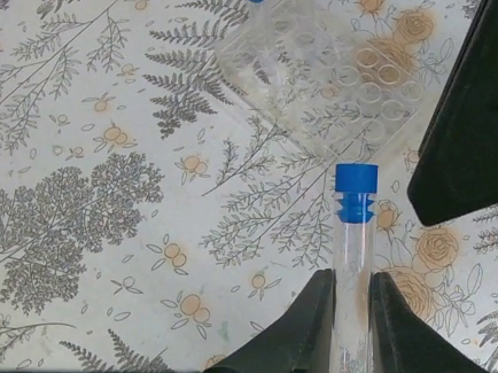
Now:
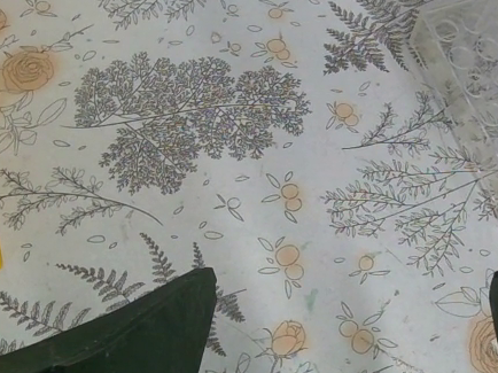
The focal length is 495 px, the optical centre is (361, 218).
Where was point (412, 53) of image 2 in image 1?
[231, 87]
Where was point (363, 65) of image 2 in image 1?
[193, 117]
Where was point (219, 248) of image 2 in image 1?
[131, 324]
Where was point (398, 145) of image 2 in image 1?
[248, 170]
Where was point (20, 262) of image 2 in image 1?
out of view
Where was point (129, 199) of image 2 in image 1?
[38, 318]
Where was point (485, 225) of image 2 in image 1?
hidden
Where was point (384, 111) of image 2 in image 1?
[226, 148]
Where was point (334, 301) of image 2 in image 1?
[244, 324]
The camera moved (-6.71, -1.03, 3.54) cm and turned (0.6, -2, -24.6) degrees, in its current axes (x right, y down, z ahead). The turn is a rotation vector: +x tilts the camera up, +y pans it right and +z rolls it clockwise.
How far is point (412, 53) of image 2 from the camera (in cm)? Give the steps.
Match in image 1: (231, 87)
Lens distortion: small
With the camera's turn undone = (231, 87) rotated by (-0.6, 2, 24.6) degrees = (314, 55)
Disparity in x = 314 - 412 = -98 px
Pixels from centre = 314 - 361 = -47 px
Depth = (focal length * move right - pixels from centre * move ahead) / disparity = (495 * (-6.71) - (-47) * 3.54) / (-98) = (-3321.45 - (-166.38)) / (-98) = -3155.07 / (-98) = 32.2 cm
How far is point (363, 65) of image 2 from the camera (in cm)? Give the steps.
Match in image 1: (193, 117)
Lens distortion: small
With the camera's turn undone = (193, 117) rotated by (-0.6, 2, 24.6) degrees = (267, 67)
Disparity in x = 267 - 363 = -96 px
Pixels from centre = 267 - 361 = -94 px
Depth = (focal length * move right - pixels from centre * move ahead) / disparity = (495 * (-6.71) - (-94) * 3.54) / (-96) = (-3321.45 - (-332.76)) / (-96) = -2988.69 / (-96) = 31.1 cm
